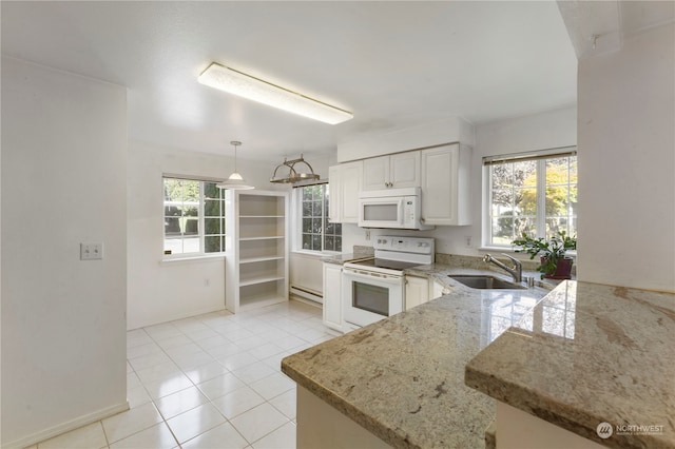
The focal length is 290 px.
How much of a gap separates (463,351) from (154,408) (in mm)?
2291

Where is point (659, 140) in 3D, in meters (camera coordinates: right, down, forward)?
(1.21, -0.31, 1.10)

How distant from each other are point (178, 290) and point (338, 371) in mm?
3898

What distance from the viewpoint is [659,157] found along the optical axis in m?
1.10

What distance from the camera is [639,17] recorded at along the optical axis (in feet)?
3.58

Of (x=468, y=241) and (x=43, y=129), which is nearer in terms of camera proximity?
(x=43, y=129)

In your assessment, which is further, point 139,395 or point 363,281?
point 363,281

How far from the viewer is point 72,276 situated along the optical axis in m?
1.91

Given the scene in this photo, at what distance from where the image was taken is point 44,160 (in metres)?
1.82

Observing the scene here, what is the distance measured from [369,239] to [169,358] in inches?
103

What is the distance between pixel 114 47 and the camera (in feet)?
5.42

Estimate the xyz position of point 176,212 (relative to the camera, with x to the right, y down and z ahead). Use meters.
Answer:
(-2.28, -0.17, 4.18)

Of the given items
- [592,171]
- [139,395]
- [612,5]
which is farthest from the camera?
[139,395]

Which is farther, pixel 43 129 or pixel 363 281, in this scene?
pixel 363 281

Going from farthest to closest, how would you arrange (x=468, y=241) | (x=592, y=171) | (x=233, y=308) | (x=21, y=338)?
1. (x=233, y=308)
2. (x=468, y=241)
3. (x=21, y=338)
4. (x=592, y=171)

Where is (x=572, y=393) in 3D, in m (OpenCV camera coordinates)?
(0.33, 0.24, 0.42)

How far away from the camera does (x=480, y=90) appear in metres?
2.17

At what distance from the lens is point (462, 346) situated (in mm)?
1095

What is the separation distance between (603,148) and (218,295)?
462cm

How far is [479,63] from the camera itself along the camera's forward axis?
181cm

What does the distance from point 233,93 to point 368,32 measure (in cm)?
108

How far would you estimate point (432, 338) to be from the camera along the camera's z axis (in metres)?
1.15

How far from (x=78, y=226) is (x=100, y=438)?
4.45ft
